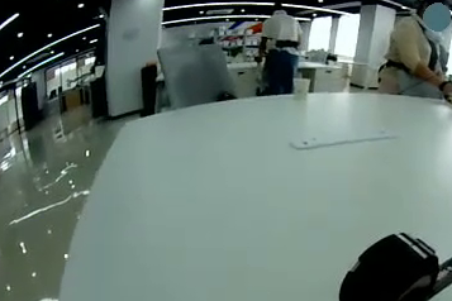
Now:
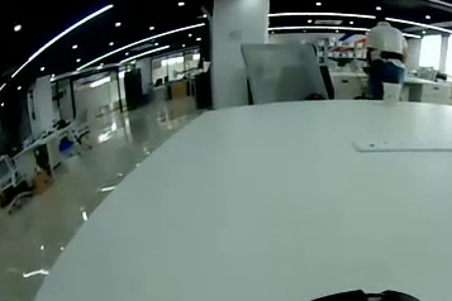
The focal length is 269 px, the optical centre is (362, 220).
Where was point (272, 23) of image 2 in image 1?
[166, 17]
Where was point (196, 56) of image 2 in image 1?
[89, 60]
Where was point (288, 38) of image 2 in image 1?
[180, 32]
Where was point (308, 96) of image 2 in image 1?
[219, 96]
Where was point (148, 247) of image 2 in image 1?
[166, 260]
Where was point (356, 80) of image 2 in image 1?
[252, 71]
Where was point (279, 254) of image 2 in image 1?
[286, 239]
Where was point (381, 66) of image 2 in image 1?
[276, 55]
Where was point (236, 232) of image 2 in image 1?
[241, 230]
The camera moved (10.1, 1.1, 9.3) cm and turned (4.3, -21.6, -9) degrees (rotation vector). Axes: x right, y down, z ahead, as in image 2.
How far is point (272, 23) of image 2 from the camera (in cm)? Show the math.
Same point in image 1: (166, 17)
Lens distortion: too large to triangulate
Depth ≈ 472.9 cm
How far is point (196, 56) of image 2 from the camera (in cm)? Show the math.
Same point in image 1: (89, 60)
Lens distortion: too large to triangulate
Depth ≈ 358.5 cm
